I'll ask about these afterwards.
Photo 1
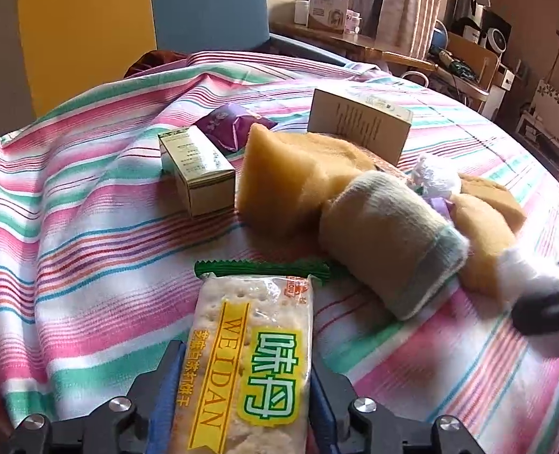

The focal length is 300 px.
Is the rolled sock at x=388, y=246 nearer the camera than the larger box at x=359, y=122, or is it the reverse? The rolled sock.
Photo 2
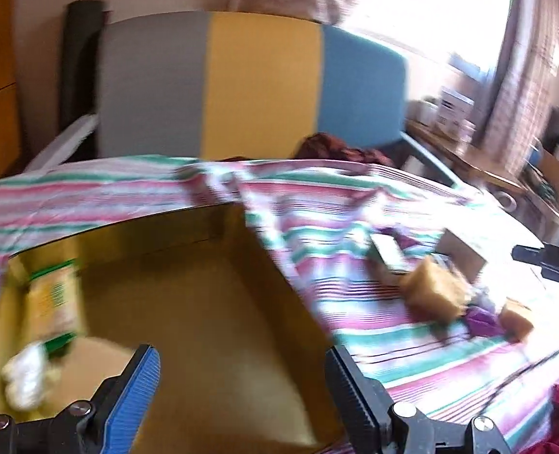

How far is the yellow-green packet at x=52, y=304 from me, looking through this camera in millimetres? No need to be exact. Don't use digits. Two hundred twenty millimetres.
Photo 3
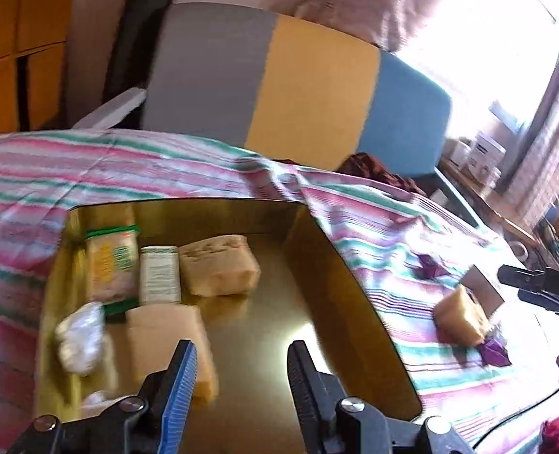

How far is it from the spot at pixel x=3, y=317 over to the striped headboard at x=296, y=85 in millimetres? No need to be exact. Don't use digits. Nine hundred seventy-one millimetres.
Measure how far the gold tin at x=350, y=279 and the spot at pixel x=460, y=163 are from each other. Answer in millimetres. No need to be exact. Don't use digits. One thousand three hundred seventy-six millimetres.
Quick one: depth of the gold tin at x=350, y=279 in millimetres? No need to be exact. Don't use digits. Two hundred eighty-eight millimetres.
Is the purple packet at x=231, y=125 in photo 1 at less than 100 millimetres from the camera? Nope.
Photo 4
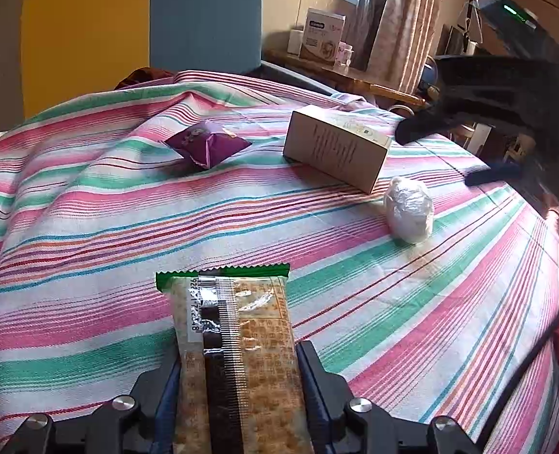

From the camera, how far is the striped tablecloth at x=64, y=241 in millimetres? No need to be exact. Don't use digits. One hundred thirty-seven millimetres.
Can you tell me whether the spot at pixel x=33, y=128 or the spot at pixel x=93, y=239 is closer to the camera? The spot at pixel x=93, y=239.
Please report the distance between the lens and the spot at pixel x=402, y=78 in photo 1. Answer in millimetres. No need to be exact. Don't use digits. Nine hundred eighty-nine millimetres.
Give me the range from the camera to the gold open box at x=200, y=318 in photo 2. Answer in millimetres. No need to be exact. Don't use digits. Two hundred seventy millimetres.
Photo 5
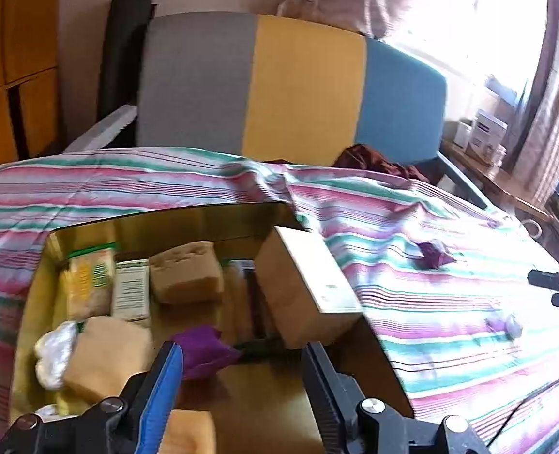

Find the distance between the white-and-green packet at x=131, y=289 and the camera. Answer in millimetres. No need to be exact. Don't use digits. Two hundred thirty millimetres.
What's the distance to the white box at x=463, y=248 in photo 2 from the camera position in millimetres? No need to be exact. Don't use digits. Four hundred fourteen millimetres.
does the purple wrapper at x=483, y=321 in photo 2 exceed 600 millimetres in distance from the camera Nope.
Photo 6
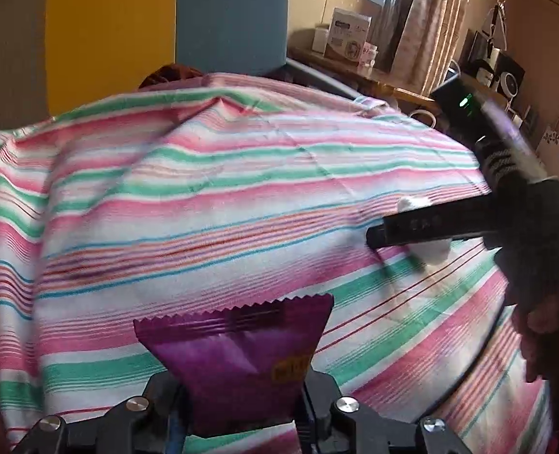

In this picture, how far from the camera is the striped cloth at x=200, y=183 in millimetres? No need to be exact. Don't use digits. Two hundred forty-three millimetres.
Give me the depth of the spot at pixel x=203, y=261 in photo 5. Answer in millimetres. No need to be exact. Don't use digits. Two hundred seventy millimetres.
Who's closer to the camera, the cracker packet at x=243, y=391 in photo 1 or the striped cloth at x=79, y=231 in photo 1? The cracker packet.
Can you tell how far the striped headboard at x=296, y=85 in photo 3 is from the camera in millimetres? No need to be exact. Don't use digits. Nine hundred fourteen millimetres.
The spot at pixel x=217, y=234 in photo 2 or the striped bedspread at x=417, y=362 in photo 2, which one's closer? The striped bedspread at x=417, y=362 in photo 2.
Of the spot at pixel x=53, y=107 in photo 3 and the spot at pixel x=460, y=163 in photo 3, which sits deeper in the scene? The spot at pixel x=460, y=163 in photo 3.
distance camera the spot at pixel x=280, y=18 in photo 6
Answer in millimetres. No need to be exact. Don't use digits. Eight hundred nine millimetres.
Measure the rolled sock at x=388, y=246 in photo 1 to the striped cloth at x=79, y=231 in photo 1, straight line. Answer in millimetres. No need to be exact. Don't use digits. One hundred sixty-nine millimetres.
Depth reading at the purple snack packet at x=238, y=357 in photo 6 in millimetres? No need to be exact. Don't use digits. Seventy-one millimetres.
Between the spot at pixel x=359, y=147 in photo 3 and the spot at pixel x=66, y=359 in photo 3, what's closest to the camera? The spot at pixel x=66, y=359 in photo 3.
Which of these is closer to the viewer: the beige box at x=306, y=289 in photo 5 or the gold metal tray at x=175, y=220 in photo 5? The beige box.
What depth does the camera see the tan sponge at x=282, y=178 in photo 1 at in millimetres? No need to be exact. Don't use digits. One hundred fifty-seven millimetres.
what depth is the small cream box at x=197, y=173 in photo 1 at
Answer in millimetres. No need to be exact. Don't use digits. One hundred sixty-three millimetres.
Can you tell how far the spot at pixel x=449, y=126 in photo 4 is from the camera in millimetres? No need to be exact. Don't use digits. One hundred thirty-six millimetres.
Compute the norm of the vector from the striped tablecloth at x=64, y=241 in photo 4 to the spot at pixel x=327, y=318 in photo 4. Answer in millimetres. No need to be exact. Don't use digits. One hundred fifty-two millimetres.
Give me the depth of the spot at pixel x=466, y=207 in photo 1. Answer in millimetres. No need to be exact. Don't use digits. One hundred seventy-eight millimetres.
